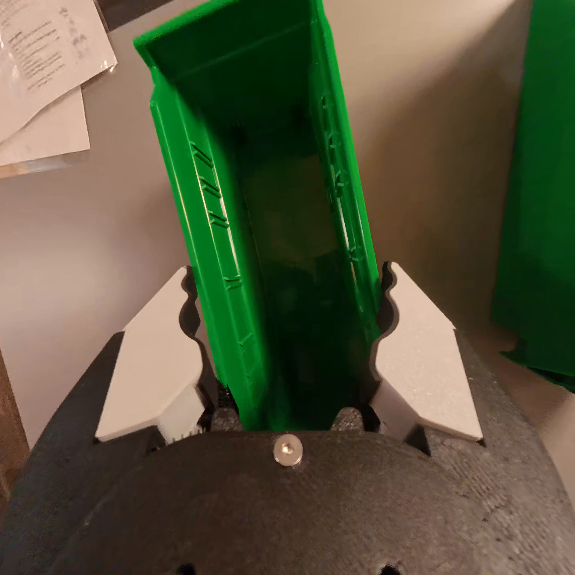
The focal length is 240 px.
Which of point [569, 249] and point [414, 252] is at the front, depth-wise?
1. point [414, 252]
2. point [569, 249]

2.

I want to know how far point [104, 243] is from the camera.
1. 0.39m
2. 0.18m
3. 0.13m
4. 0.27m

4.

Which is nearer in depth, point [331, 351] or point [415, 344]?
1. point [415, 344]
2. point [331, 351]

1.

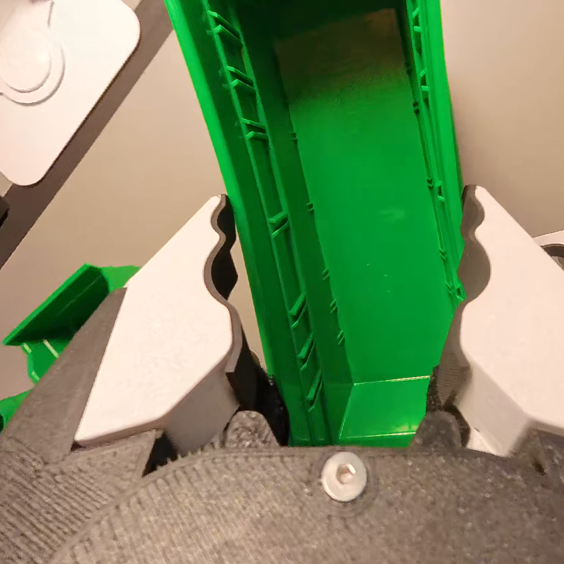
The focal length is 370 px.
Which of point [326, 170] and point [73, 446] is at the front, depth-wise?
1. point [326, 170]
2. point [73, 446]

2.

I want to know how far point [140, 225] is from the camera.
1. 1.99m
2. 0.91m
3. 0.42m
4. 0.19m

3.

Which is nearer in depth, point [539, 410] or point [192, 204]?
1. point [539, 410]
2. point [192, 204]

1.

